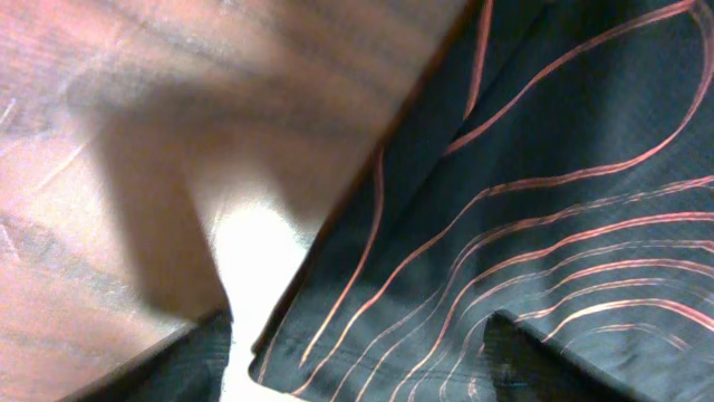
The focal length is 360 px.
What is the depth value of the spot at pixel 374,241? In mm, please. About 92 mm from the camera.
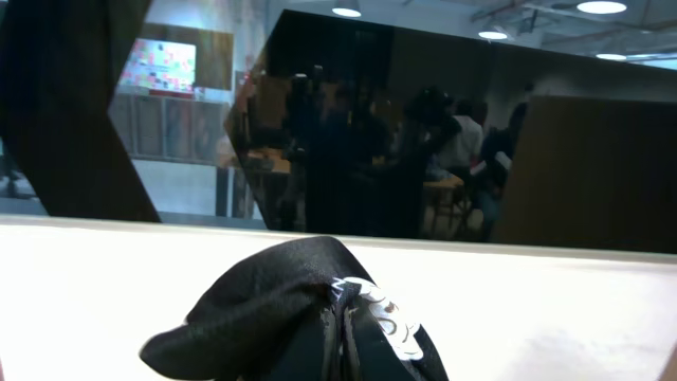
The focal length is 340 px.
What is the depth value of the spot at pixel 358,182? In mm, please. About 723 mm from the camera.
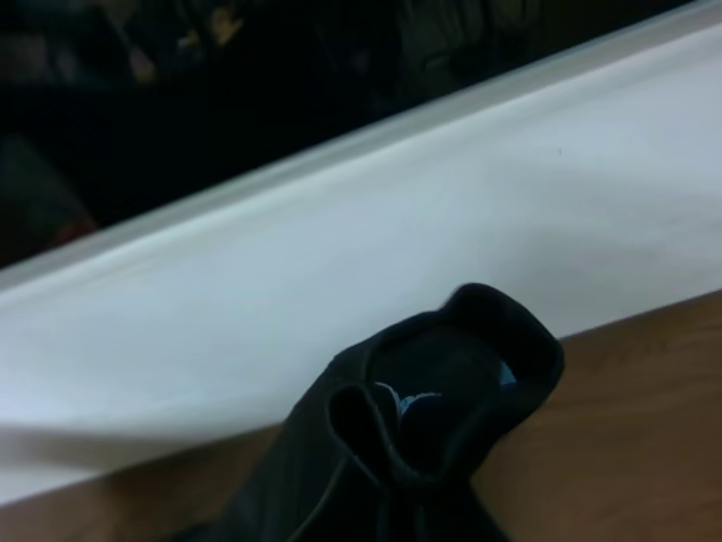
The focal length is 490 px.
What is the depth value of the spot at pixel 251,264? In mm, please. About 544 mm from the camera.
